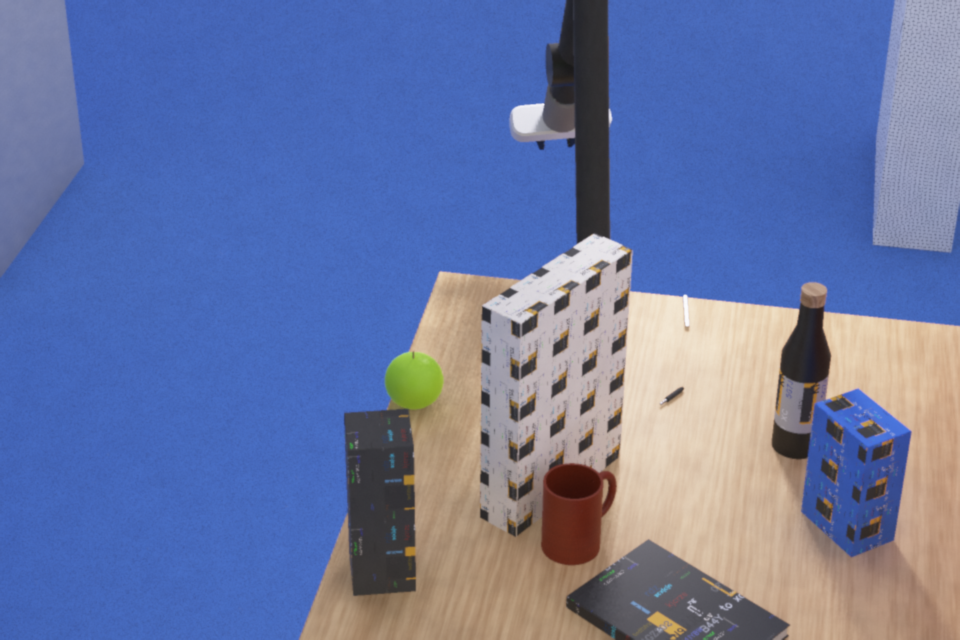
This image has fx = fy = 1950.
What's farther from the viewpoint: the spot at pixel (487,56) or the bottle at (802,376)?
the spot at pixel (487,56)
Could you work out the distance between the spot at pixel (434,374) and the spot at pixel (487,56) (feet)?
roughly 10.1 ft
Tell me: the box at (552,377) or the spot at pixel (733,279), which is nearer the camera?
the box at (552,377)
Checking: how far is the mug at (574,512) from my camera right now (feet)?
roughly 7.2 ft
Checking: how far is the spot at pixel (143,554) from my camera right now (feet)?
roughly 12.0 ft
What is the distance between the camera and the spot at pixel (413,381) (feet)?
roughly 8.0 ft
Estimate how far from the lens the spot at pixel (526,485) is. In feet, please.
roughly 7.4 ft
